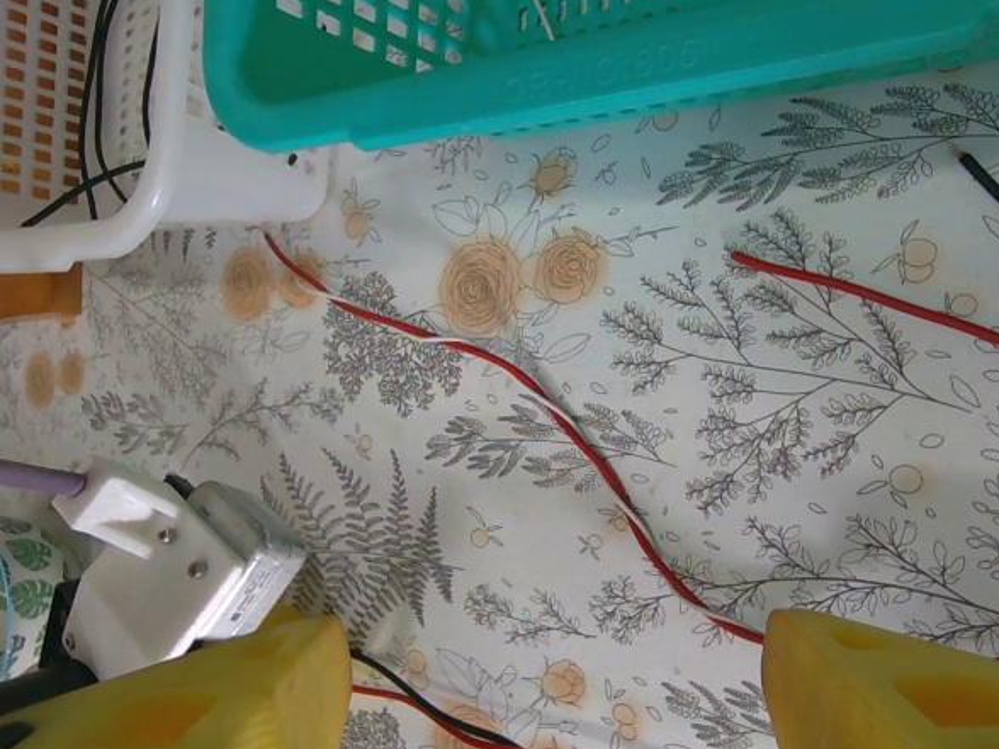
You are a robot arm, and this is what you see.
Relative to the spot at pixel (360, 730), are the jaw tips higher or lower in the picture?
Higher
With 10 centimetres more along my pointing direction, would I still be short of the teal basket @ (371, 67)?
Yes
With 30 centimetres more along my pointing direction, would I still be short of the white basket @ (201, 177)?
No
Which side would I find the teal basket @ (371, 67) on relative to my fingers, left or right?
Left
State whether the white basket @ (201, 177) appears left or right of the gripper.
Left
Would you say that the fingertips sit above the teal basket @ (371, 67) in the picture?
No
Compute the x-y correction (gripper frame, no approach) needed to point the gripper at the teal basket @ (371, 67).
6.2 centimetres left; 7.8 centimetres up
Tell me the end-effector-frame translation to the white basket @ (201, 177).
12.3 centimetres left; 4.2 centimetres up; 17.6 centimetres forward
